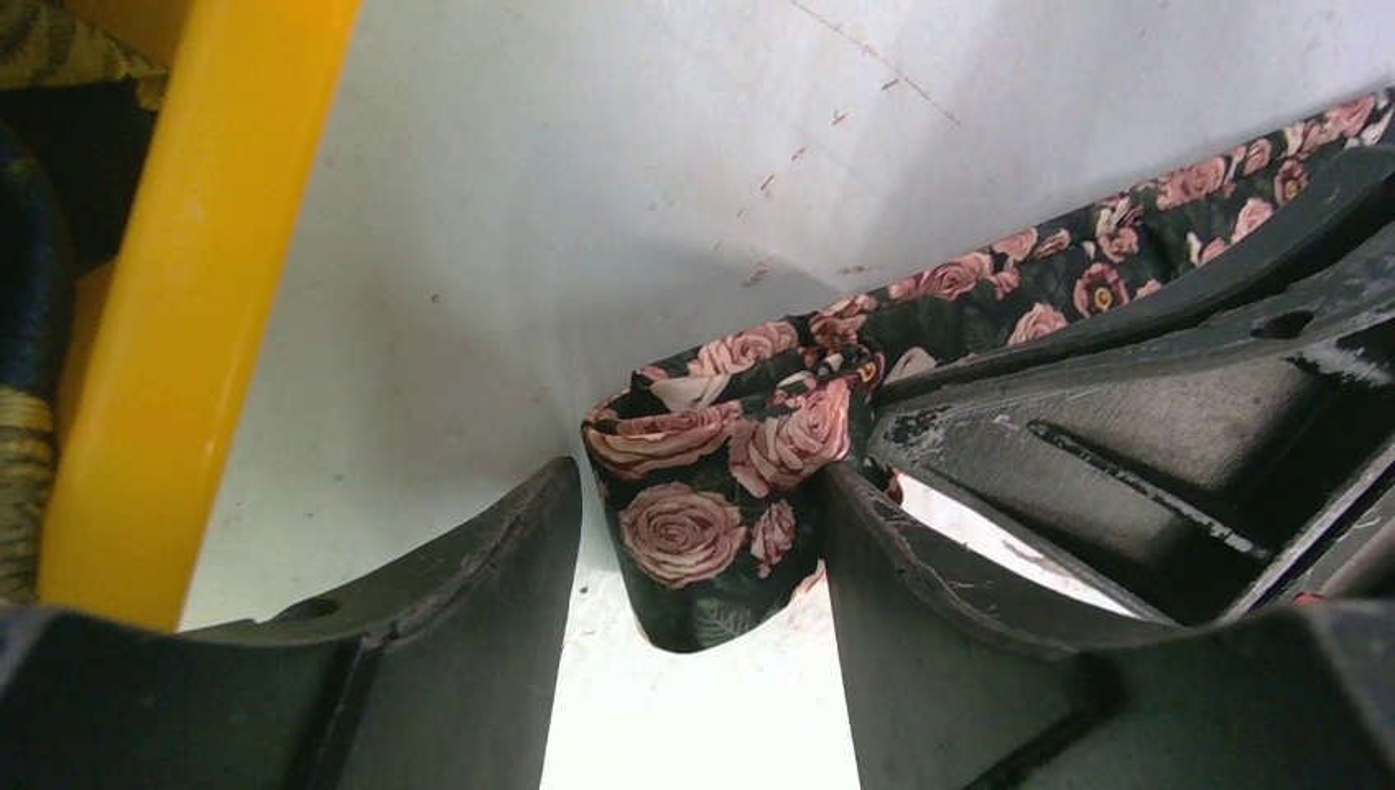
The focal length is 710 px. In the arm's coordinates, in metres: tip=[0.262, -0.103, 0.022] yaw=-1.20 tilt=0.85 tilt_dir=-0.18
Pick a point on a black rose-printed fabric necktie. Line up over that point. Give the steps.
Black rose-printed fabric necktie: at (742, 412)
Spot straight below the gripper: (690, 480)
Gap right in the picture ≈ 0.003 m
Gap up in the picture ≈ 0.017 m
Picture right, in the arm's axes = (cos(yaw), sin(yaw)) = (cos(-1.20), sin(-1.20)) = (0.362, -0.932)
Picture up, in the arm's axes = (-sin(yaw), cos(yaw)) = (0.932, 0.362)
Move = gap right × picture right + gap up × picture up = 0.003 × (0.362, -0.932) + 0.017 × (0.932, 0.362) = (0.017, 0.003) m
Target = tip + move = (0.262, -0.103) + (0.017, 0.003) = (0.279, -0.100) m
Length of the move = √(0.017² + 0.003²) = 0.017 m
Already lined up (within 0.02 m)? 0.017 < 0.02, so yes
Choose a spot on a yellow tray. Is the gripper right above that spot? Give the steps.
Yellow tray: at (176, 305)
Spot straight below the gripper: (690, 480)
Gap right in the picture ≈ -0.079 m
Gap up in the picture ≈ 0.042 m
Picture right, in the arm's axes = (cos(yaw), sin(yaw)) = (cos(-1.20), sin(-1.20)) = (0.362, -0.932)
Picture up, in the arm's axes = (-sin(yaw), cos(yaw)) = (0.932, 0.362)
Move = gap right × picture right + gap up × picture up = -0.079 × (0.362, -0.932) + 0.042 × (0.932, 0.362) = (0.011, 0.089) m
Target = tip + move = (0.262, -0.103) + (0.011, 0.089) = (0.273, -0.014) m
Length of the move = √(0.011² + 0.089²) = 0.090 m
Lined up (within 0.02 m)? 0.090 ≥ 0.02, so no
